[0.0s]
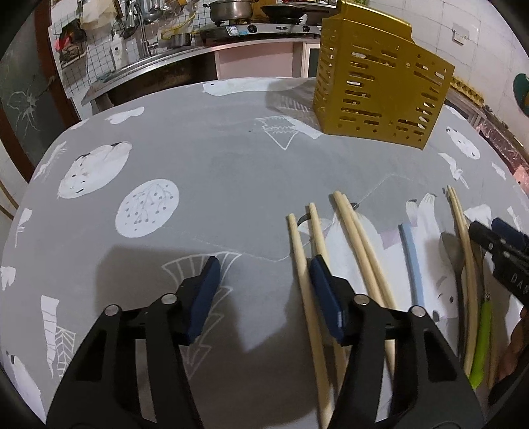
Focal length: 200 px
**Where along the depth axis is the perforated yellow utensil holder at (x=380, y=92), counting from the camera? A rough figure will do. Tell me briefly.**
The camera is 16 centimetres from the perforated yellow utensil holder at (x=380, y=92).

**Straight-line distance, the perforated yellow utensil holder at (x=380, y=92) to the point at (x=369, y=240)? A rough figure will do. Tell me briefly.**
Looks like 15 centimetres.

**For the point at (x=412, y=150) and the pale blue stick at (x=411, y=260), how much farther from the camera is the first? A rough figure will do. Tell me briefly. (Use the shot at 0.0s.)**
The point at (x=412, y=150) is 8 centimetres farther back.

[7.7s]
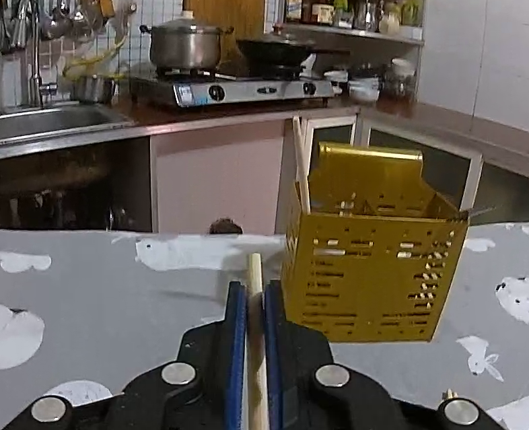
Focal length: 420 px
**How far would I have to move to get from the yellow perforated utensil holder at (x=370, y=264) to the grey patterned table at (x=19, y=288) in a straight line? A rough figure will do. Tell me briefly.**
It comes to 35 centimetres.

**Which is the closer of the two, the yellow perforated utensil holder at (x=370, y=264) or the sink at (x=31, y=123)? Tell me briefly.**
Going with the yellow perforated utensil holder.

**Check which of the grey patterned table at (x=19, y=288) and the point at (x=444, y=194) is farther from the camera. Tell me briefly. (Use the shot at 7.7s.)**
The point at (x=444, y=194) is farther.

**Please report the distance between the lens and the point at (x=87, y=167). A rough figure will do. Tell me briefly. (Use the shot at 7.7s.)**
Roughly 108 centimetres.

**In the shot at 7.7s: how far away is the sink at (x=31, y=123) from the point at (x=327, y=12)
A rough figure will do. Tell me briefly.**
Straight line: 143 centimetres.

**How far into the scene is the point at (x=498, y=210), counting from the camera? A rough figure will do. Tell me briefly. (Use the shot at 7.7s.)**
It's 132 centimetres away.

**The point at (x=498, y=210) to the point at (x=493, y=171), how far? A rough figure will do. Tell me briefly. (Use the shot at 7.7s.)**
roughly 14 centimetres

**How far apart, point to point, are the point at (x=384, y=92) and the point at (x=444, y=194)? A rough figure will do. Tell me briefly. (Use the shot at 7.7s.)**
About 77 centimetres apart.

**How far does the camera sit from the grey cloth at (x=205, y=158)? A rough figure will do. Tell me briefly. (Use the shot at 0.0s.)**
The camera is 18 centimetres from the grey cloth at (x=205, y=158).

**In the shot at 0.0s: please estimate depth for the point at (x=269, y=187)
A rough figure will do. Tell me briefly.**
Roughly 16 centimetres.

